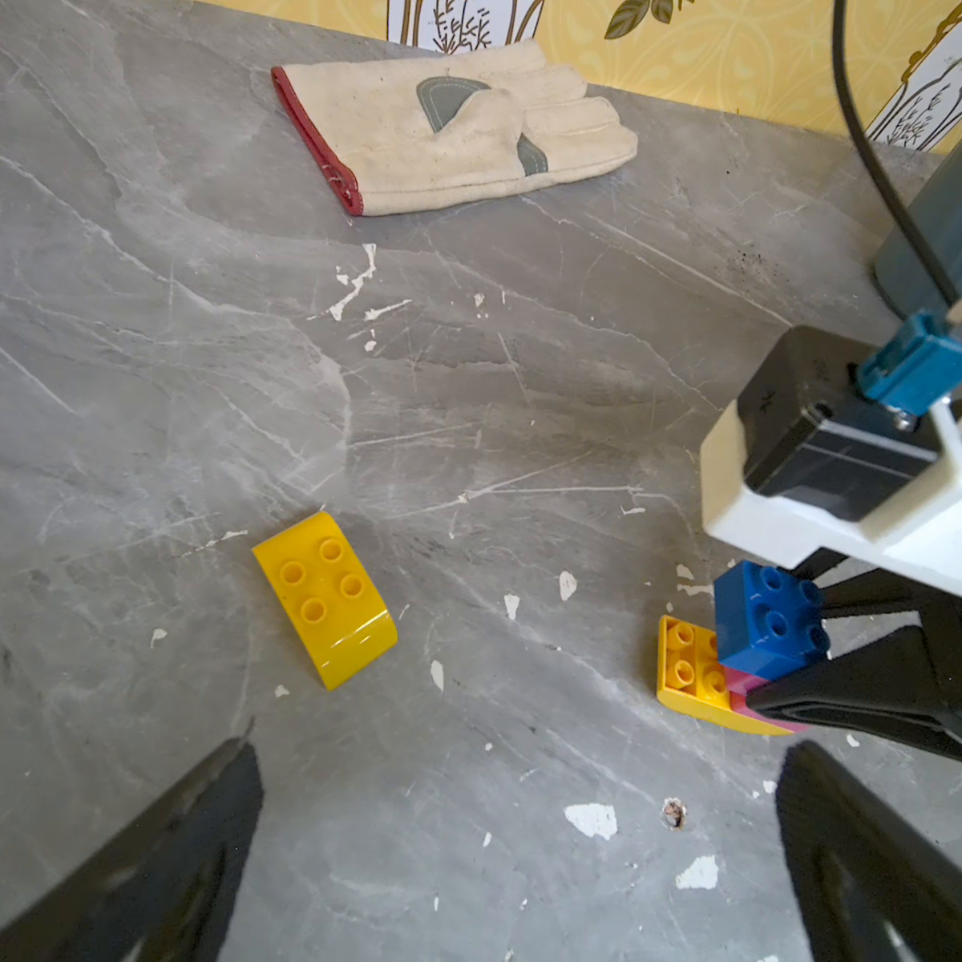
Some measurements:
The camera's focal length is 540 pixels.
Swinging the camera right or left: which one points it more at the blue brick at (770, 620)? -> right
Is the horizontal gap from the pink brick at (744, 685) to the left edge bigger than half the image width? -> yes
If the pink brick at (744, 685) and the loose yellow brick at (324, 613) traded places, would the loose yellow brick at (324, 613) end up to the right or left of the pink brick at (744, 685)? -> right
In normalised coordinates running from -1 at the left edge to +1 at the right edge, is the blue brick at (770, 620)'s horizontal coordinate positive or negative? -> positive
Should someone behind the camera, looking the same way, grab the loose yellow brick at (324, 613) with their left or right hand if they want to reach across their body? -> right
